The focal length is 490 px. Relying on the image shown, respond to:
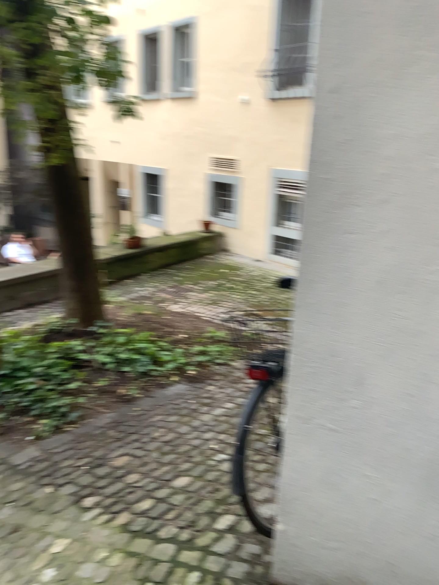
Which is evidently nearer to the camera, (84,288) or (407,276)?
(407,276)

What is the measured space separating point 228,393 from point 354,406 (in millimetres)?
2186

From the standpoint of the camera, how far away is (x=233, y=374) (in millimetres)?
3938

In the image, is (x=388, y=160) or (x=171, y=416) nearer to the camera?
(x=388, y=160)

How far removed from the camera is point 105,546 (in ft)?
6.61

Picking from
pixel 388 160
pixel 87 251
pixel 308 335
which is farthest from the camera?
pixel 87 251

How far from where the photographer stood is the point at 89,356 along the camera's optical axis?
3900 millimetres

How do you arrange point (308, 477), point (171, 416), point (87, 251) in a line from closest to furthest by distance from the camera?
point (308, 477)
point (171, 416)
point (87, 251)

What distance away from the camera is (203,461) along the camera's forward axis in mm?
2615

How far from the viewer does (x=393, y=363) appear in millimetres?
1368

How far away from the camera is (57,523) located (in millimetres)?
2158

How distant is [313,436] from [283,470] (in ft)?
0.80

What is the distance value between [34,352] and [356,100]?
3.23m

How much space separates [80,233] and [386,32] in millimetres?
3633

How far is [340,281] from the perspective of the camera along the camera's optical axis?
4.55 ft

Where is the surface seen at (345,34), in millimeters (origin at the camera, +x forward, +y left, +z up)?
(1230, -319, 635)

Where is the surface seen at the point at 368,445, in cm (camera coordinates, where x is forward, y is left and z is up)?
(146, -45, -48)

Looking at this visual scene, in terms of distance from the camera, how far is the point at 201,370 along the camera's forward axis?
13.0 feet

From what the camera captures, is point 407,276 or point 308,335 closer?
point 407,276

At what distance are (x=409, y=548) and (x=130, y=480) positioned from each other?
144 centimetres

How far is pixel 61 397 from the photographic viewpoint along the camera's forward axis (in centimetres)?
336

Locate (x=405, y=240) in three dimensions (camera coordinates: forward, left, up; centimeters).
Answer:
(127, -49, 12)

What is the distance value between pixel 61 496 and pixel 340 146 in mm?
2043
